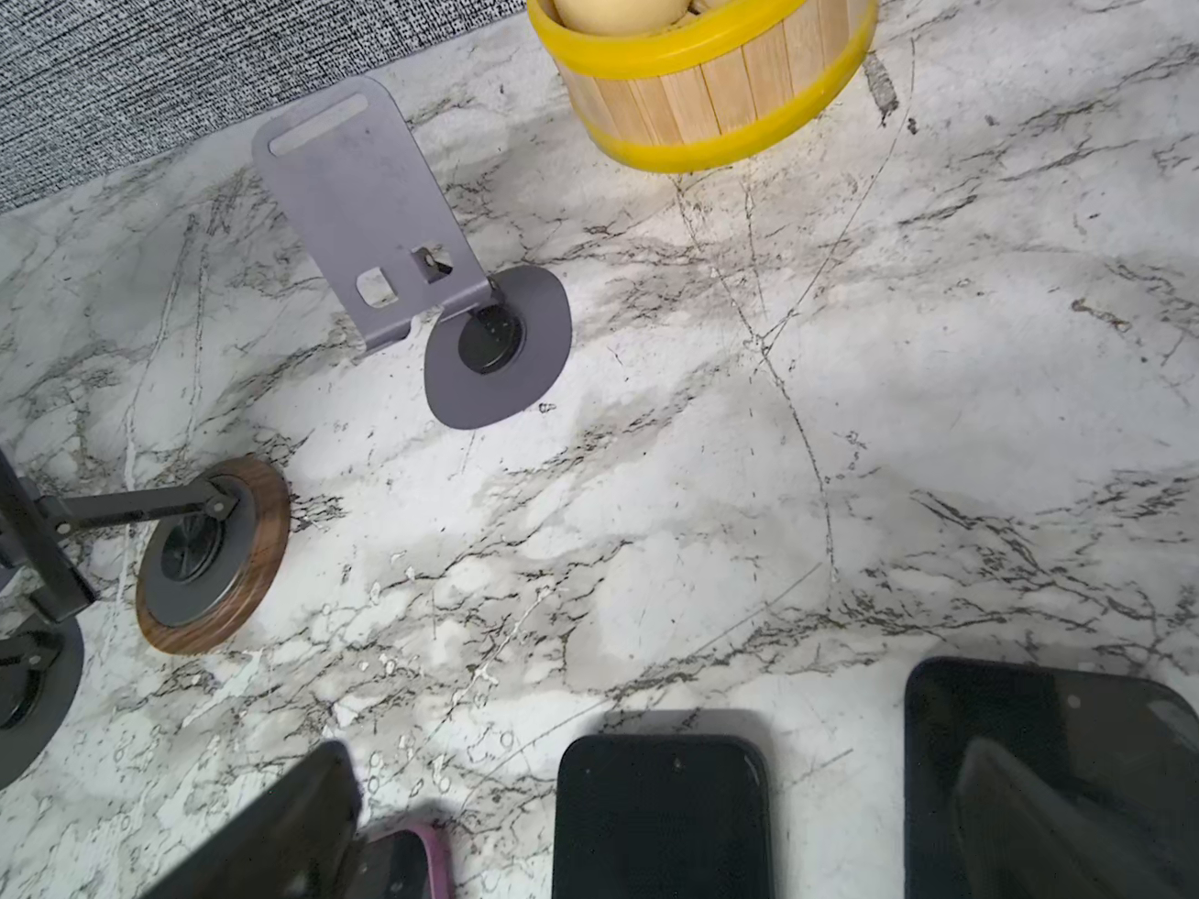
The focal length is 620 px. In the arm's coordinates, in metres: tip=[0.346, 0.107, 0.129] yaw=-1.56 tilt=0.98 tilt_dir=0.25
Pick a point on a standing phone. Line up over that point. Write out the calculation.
Standing phone: at (376, 204)
Where the gripper would land: (791, 781)
Offset right in the image ≈ -0.125 m
Offset up in the image ≈ 0.178 m
Image right, in the arm's axes = (cos(yaw), sin(yaw)) = (cos(-1.56), sin(-1.56)) = (0.011, -1.000)
Image up, in the arm's axes = (-sin(yaw), cos(yaw)) = (1.000, 0.011)
Move = offset right × image right + offset up × image up = -0.125 × (0.011, -1.000) + 0.178 × (1.000, 0.011) = (0.177, 0.127) m
Target = tip + move = (0.346, 0.107) + (0.177, 0.127) = (0.523, 0.234) m
Length of the move = √(0.177² + 0.127²) = 0.218 m
Lined up before the move (within 0.02 m)? 0.218 ≥ 0.02, so no
